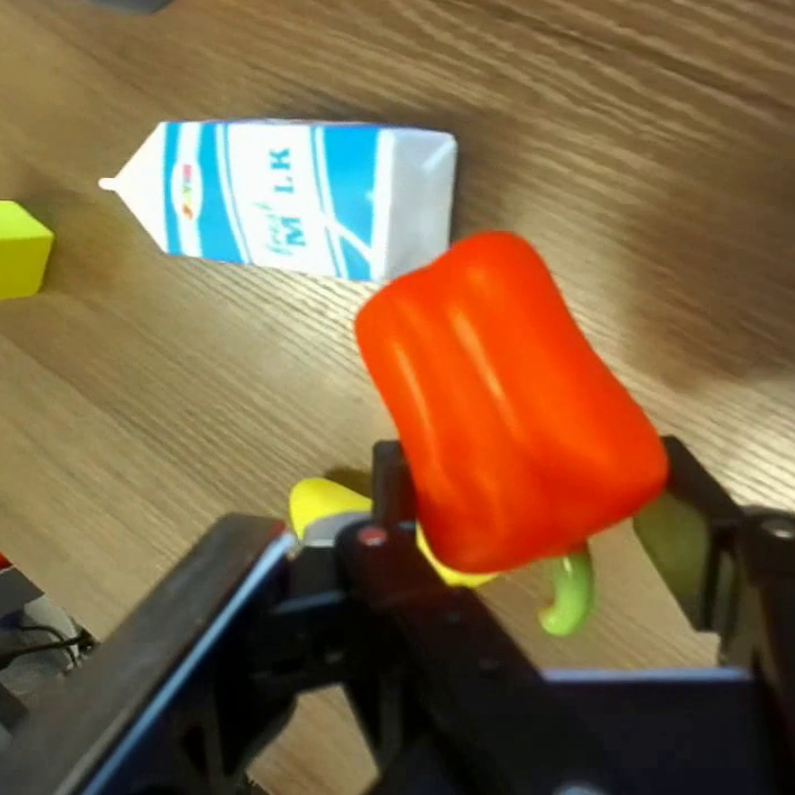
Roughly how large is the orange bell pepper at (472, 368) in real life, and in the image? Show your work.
True span: about 5.7 cm
Endpoints: (415, 270), (576, 547)
Span in pixels = sqrt((576 - 415)^2 + (547 - 270)^2) = 320 px
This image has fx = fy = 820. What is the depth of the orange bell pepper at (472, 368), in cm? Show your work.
Depth = focal length * true span / span in pixels = 820 * 5.7 / 320 = 14.6 cm
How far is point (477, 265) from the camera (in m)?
0.15
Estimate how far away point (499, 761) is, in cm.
7.3
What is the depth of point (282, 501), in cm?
29.6
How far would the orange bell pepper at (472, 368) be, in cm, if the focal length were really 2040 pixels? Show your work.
Depth = focal length * true span / span in pixels = 2040 * 5.7 / 320 = 36.3 cm
